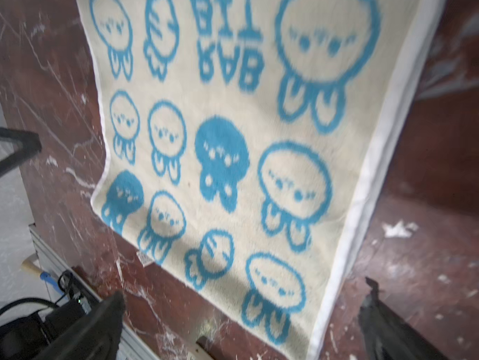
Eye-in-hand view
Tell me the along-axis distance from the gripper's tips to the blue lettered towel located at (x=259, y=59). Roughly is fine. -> That'd be 9 cm.
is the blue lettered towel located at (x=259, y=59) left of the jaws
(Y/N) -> N
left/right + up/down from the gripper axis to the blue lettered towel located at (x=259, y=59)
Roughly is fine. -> Move 1 cm right and 8 cm up.
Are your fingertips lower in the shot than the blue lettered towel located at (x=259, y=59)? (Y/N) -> Y.
